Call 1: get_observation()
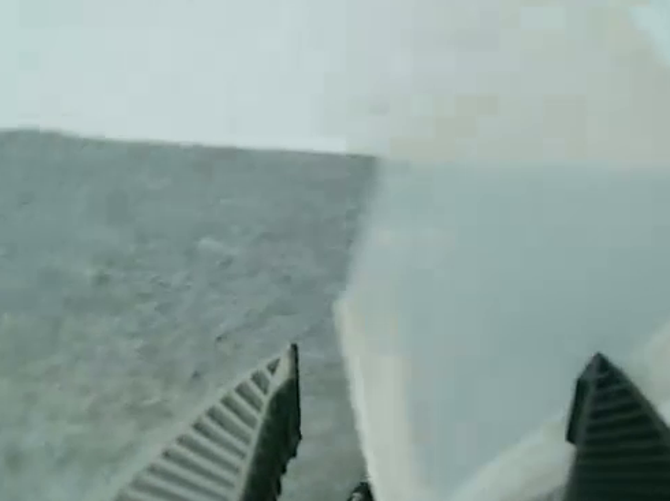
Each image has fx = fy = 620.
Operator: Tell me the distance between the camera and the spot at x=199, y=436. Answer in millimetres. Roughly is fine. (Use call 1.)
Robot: 97 millimeters
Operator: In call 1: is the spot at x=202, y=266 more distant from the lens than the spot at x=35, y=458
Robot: yes
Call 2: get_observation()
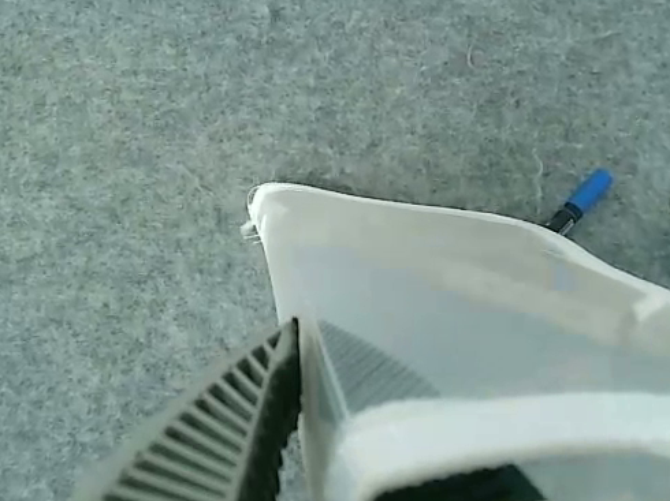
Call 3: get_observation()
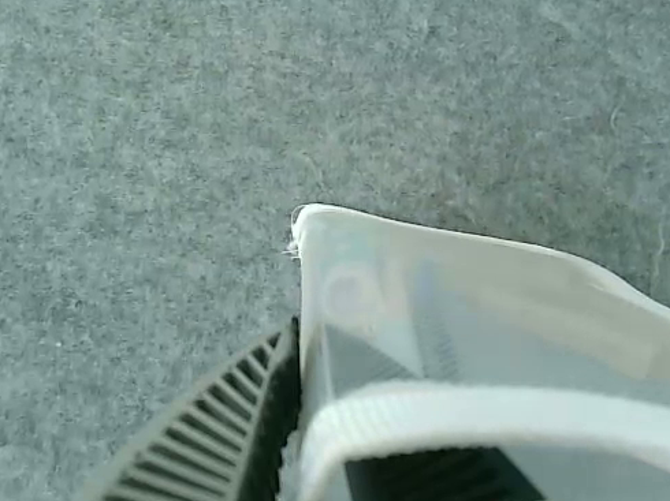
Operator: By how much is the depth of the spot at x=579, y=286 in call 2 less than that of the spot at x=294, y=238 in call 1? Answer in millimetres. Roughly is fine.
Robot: 104 millimeters
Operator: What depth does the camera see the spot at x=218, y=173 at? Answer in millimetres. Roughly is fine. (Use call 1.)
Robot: 412 millimeters
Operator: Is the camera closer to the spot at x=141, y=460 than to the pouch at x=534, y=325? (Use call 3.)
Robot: yes
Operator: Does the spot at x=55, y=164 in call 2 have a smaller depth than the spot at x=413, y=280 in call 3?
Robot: no
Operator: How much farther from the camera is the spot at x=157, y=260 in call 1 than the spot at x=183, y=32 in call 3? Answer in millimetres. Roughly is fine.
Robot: 46 millimeters
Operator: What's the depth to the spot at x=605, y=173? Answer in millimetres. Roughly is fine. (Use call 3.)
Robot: 278 millimeters
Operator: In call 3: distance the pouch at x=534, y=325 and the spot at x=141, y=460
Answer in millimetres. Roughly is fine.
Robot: 178 millimeters
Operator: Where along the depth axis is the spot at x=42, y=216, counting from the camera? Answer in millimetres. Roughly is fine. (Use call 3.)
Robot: 273 millimeters
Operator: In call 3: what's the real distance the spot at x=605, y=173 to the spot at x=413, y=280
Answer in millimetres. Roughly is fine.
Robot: 112 millimeters
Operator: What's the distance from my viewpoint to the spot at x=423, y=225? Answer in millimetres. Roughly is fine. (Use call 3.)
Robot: 272 millimeters
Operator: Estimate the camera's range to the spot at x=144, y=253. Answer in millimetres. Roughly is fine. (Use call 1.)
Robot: 343 millimeters
